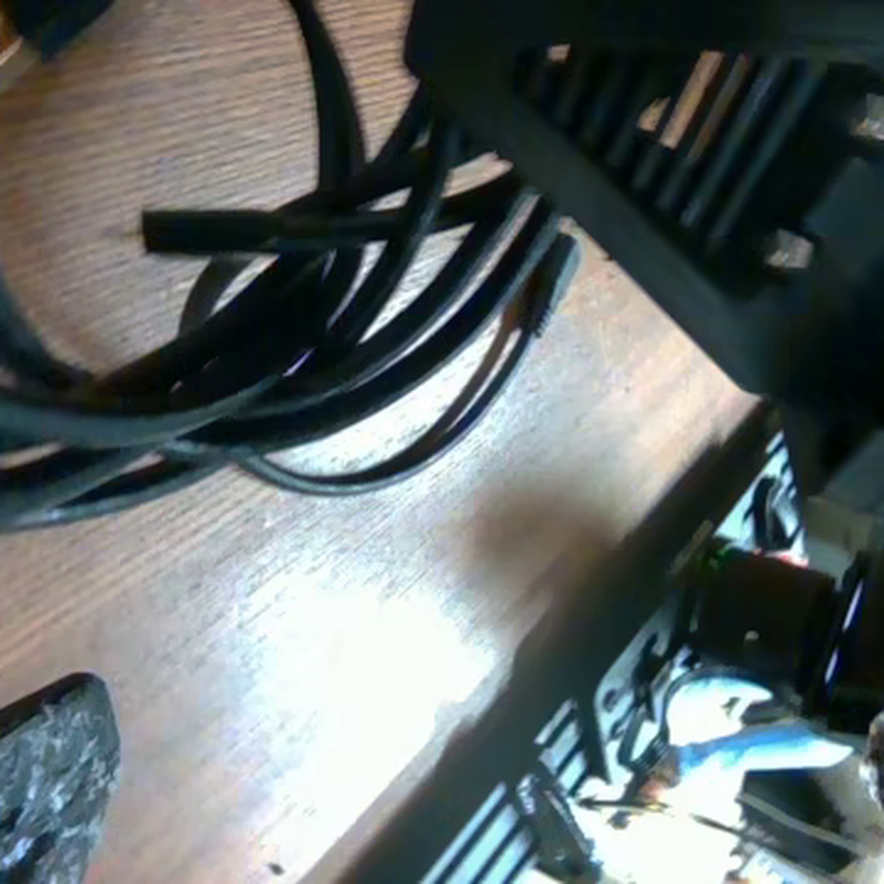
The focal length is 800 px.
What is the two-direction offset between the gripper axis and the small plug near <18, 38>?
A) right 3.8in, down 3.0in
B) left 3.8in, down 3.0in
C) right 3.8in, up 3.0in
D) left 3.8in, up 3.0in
D)
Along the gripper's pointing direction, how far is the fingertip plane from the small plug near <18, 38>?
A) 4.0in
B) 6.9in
A)
